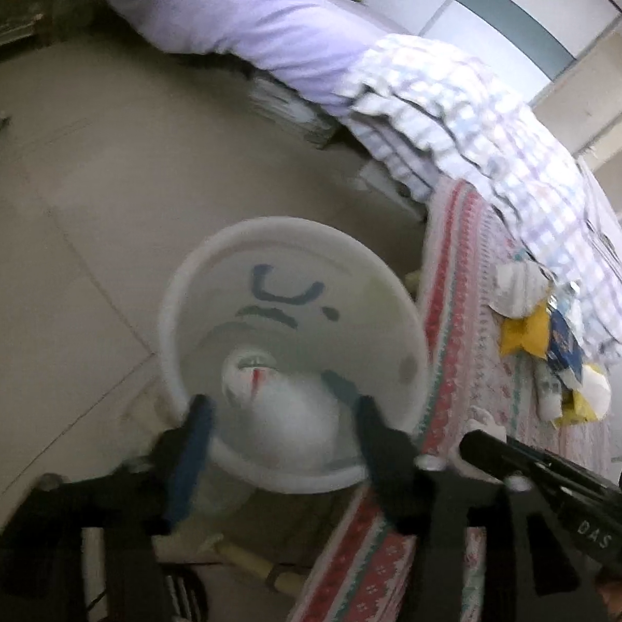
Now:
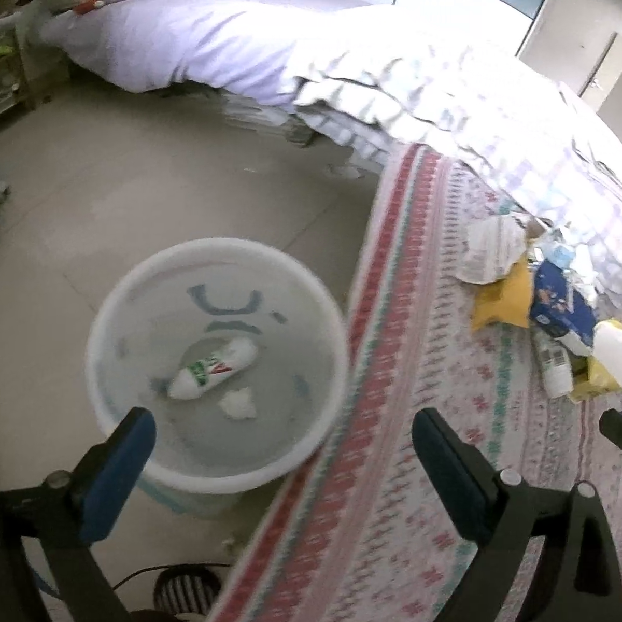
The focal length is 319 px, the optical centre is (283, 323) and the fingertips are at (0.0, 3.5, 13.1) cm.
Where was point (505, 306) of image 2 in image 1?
[528, 339]
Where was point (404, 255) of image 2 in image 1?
[457, 280]
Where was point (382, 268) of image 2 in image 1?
[444, 288]
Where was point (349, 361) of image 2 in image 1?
[429, 366]
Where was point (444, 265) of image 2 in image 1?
[482, 295]
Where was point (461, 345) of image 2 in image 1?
[492, 366]
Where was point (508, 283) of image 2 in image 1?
[532, 321]
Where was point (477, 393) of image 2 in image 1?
[501, 408]
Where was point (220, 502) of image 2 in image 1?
[231, 499]
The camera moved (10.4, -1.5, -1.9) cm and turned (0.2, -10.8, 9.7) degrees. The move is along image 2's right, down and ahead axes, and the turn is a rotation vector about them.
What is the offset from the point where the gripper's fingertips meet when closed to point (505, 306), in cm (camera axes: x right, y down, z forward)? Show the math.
In image 1: (528, 339)
Lens distortion: too large to triangulate
Depth by eye ≈ 21.6 cm
Right of the camera ≈ 18.3 cm
Down from the camera ≈ -1.4 cm
From the fingertips = (right, down, depth) − fingertips = (18.3, -1.4, 21.6) − (0.0, 3.5, 13.1) = (18.3, -4.9, 8.5) cm
Is that point where the fingertips would close? no
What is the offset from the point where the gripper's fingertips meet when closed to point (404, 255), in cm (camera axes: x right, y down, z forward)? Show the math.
In image 1: (457, 280)
Lens distortion: too large to triangulate
Depth by eye ≈ 26.1 cm
Right of the camera ≈ 10.6 cm
Down from the camera ≈ -6.0 cm
From the fingertips = (right, down, depth) − fingertips = (10.6, -6.0, 26.1) − (0.0, 3.5, 13.1) = (10.6, -9.5, 13.0) cm
Is that point where the fingertips would close? no
